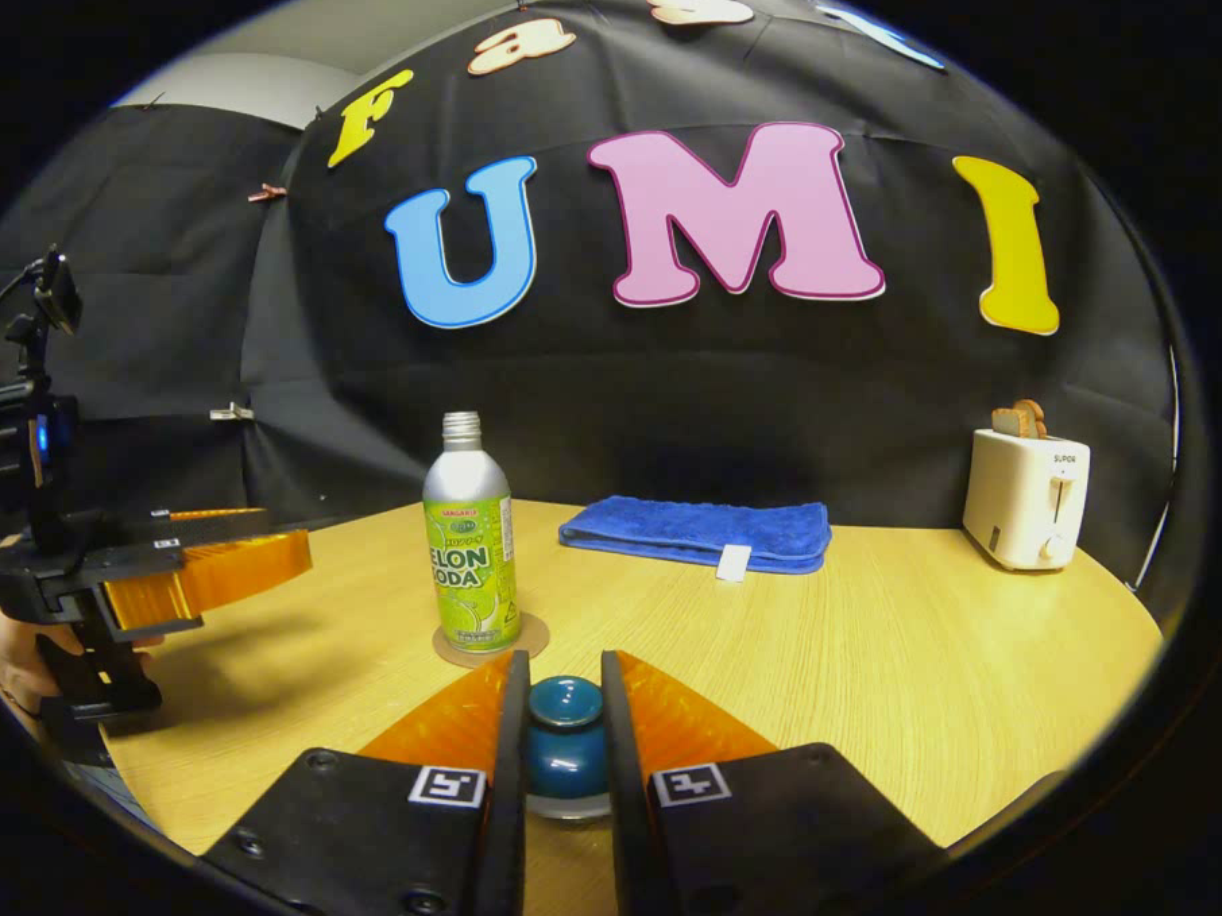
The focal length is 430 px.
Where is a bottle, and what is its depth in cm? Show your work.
Location: (467, 493)
Opposite edges: (428, 535), (511, 528)
Size in pixels = √((511 - 428)² + (535 - 528)²) = 83 px
Physical size ≈ 6.1 cm
Depth = focal length · physical size / size in pixels = 430 · 6.1 / 83 = 31.6 cm
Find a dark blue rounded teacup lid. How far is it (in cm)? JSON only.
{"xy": [563, 698], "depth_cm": 10.7}
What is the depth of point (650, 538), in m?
0.524
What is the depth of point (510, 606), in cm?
32.3
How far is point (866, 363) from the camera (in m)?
0.429
